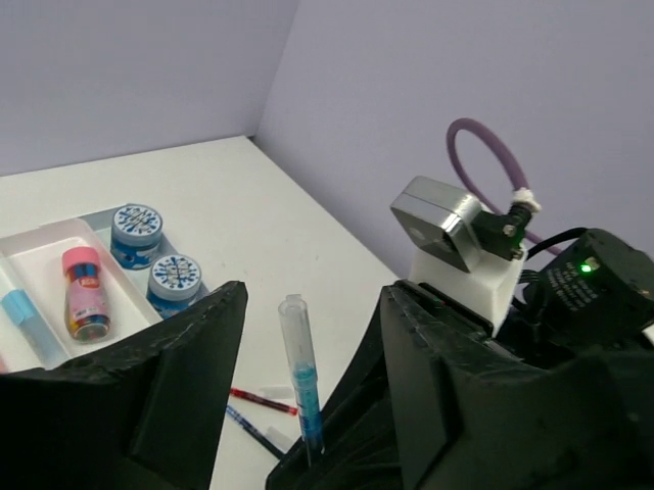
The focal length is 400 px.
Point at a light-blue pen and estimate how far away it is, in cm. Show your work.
Pixel: (298, 362)
Edges: (292, 381), (317, 377)
Apparent size = sqrt((317 - 292)**2 + (381 - 377)**2) = 25 px
Real size ~ 1.1 cm
Depth = focal length * real size / apparent size = 400 * 1.1 / 25 = 17.6 cm
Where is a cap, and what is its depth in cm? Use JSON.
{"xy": [76, 255], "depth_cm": 50.3}
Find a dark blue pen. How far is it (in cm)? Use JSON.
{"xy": [248, 428], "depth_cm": 48.1}
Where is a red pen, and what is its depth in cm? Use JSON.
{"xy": [239, 393], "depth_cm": 50.5}
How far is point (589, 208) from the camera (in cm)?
60.1
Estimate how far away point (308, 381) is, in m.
0.166
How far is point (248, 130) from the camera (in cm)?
94.3
